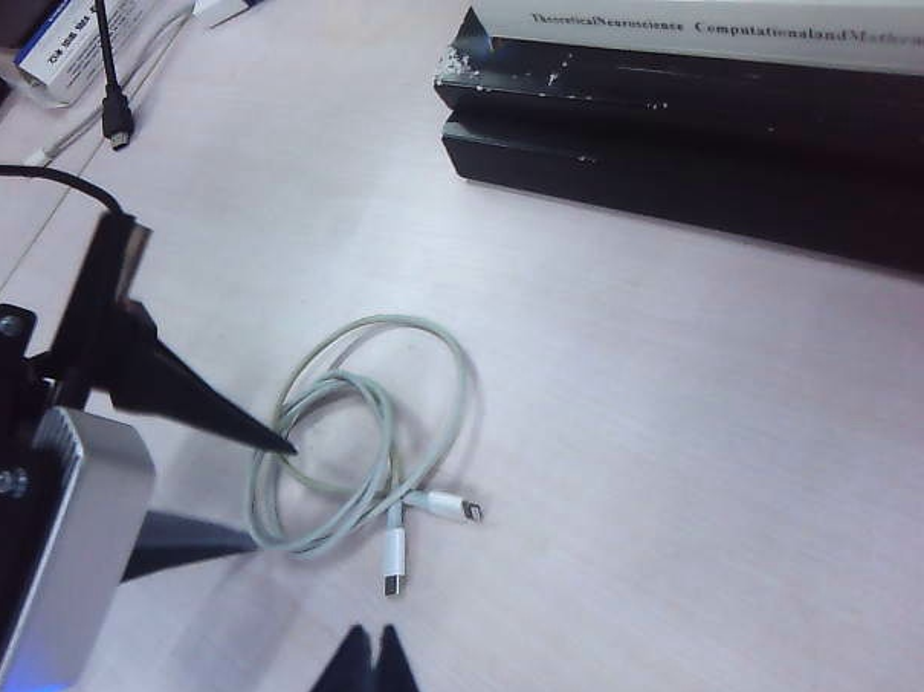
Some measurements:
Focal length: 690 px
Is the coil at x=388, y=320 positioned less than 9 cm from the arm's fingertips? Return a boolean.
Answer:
False
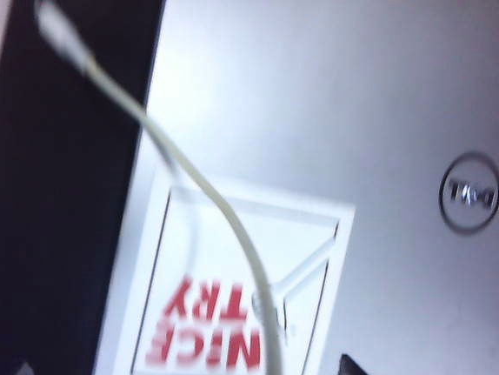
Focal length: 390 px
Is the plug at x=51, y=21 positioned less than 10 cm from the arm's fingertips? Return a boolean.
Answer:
False
